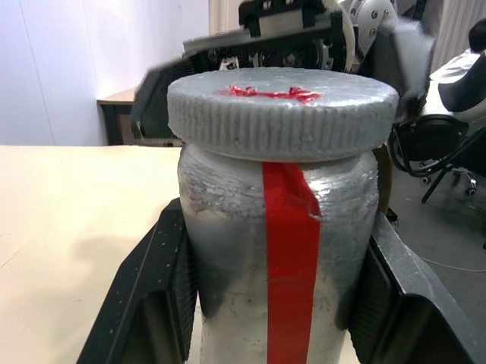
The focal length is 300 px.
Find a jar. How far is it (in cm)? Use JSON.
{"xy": [241, 133], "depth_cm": 5.4}
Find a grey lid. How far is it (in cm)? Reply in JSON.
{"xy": [346, 121], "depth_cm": 5.4}
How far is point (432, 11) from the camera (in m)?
0.21
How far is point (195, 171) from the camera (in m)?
0.06
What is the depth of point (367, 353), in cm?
6.6
